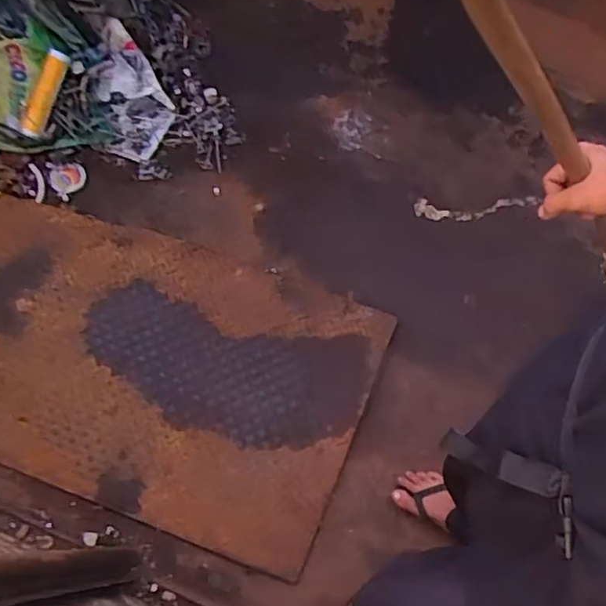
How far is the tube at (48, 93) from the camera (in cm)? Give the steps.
Endpoints: (59, 51), (28, 136)
True size ≈ 20.1 cm
Apparent size = √((59 - 28)² + (136 - 51)²) = 90 px
Focal length ≈ 620 px
Depth = focal length × true size / apparent size = 620 × 20.1 / 90 = 138.5 cm
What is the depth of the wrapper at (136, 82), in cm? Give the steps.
Endpoints: (111, 17), (145, 163)
True size ≈ 35.2 cm
Apparent size = √((145 - 111)² + (163 - 17)²) = 150 px
Depth = focal length × true size / apparent size = 620 × 35.2 / 150 = 145.5 cm
